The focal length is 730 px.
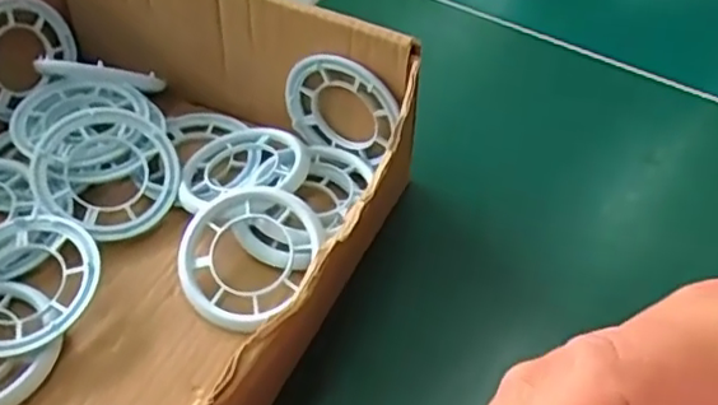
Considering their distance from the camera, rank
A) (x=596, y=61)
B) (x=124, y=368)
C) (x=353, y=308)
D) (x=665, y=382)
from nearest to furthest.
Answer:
1. (x=665, y=382)
2. (x=124, y=368)
3. (x=353, y=308)
4. (x=596, y=61)

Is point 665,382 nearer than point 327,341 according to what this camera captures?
Yes

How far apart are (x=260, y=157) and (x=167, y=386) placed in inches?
4.42

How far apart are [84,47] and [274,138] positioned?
0.117 meters

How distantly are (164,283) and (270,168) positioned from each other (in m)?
0.065

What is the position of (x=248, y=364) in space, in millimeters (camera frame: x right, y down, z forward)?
(-30, 44, 195)

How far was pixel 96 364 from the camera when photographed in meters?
0.261

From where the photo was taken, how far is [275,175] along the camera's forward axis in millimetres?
306

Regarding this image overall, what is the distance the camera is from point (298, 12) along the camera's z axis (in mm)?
293

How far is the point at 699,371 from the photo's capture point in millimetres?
145

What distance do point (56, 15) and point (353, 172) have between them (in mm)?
164

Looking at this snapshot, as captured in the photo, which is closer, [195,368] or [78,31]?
[195,368]

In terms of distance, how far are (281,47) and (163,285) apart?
0.367 ft

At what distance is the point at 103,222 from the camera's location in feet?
0.967

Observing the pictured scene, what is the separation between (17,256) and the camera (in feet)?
0.913

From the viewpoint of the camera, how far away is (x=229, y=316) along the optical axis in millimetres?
272

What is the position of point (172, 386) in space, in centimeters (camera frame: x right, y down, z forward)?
(-6.6, 6.5, 25.7)

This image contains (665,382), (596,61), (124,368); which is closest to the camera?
(665,382)

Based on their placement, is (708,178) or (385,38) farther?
(708,178)

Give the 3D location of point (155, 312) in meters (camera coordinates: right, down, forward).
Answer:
(-0.078, 0.042, 0.278)

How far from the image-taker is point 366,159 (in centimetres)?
31.7

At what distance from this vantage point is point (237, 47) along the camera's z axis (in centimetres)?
32.5

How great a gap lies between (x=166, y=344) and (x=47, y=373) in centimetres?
4.1
